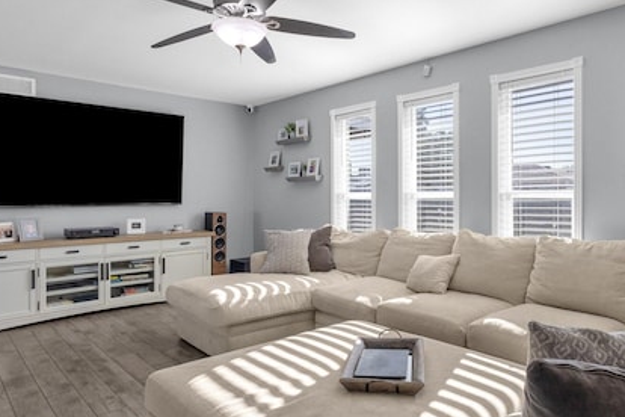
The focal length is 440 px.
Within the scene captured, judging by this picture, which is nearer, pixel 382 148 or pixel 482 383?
pixel 482 383

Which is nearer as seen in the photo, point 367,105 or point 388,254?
point 388,254

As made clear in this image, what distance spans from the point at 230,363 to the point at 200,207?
424 centimetres

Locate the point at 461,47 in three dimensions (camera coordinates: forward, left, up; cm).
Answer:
(368, -129, 139)

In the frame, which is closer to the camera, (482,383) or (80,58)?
(482,383)

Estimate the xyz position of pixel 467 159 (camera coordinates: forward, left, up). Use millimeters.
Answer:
(3687, -1341, 423)

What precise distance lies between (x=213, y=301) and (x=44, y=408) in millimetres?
1098

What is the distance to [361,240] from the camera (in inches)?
167

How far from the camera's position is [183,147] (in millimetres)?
5843

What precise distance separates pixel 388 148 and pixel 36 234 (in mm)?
3644

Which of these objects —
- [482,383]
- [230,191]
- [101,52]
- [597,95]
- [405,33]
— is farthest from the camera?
[230,191]

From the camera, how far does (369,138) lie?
4.73 meters

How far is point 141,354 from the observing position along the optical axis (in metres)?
3.64

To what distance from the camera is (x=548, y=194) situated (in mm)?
3192

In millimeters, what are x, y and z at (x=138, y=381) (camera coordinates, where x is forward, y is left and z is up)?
(3123, 1127, -1137)

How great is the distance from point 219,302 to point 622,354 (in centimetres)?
270

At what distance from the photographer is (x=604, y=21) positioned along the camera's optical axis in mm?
2828

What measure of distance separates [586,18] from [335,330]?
108 inches

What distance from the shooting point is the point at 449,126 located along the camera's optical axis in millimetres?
3900

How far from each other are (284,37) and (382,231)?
1.92 metres

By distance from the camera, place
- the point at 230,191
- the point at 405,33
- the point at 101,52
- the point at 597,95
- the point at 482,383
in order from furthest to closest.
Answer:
1. the point at 230,191
2. the point at 101,52
3. the point at 405,33
4. the point at 597,95
5. the point at 482,383

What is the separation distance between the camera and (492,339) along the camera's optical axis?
2.36 meters

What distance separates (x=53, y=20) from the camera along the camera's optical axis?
344 cm
